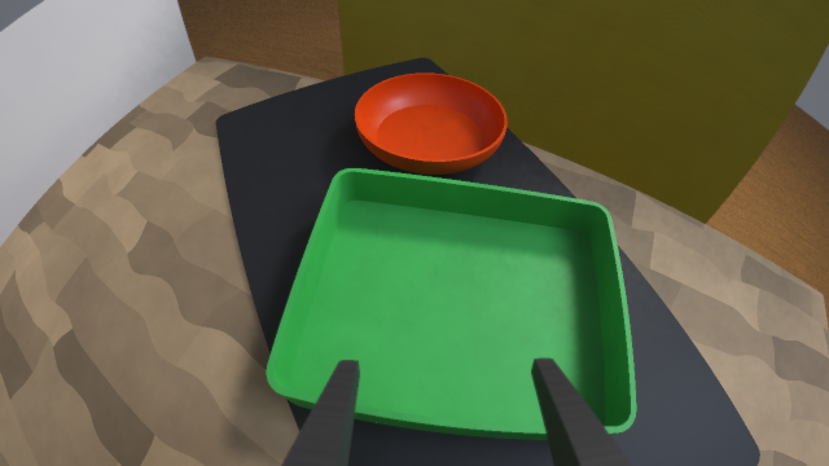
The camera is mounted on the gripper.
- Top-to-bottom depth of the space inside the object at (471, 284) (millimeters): 29
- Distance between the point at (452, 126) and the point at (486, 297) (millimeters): 164
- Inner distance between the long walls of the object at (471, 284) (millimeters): 143
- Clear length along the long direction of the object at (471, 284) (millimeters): 180
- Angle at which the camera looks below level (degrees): 54
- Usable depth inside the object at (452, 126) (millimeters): 26
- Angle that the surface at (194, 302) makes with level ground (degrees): 0
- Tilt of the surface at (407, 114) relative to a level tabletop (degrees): 1
